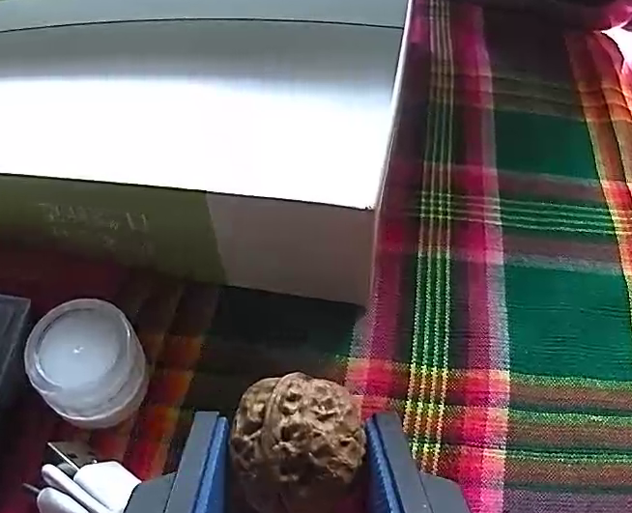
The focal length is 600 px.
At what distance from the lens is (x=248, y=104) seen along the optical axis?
21.0cm

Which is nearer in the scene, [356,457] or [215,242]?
[356,457]

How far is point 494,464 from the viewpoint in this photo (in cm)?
12.3

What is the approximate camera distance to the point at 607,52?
236mm

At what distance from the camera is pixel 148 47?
24.3 centimetres

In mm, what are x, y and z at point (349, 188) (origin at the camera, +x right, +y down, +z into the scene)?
(10, -20, 179)

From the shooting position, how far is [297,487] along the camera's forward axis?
4.11 inches

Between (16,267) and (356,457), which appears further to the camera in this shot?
(16,267)

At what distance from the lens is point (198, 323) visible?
0.496 feet

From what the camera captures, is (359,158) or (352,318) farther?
(359,158)

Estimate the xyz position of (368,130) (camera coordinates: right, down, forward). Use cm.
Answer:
(1.8, -4.2, 19.6)

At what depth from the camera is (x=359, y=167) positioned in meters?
0.185

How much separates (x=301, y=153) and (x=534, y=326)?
0.092m

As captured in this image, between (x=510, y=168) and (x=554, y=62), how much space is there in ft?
0.258

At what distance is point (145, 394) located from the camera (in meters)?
0.138

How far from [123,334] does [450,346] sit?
7.9 centimetres

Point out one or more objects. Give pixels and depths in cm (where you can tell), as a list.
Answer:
- white cable (101,494)
- empty box (295,252): 13.9 cm

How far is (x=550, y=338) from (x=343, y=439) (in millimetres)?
67
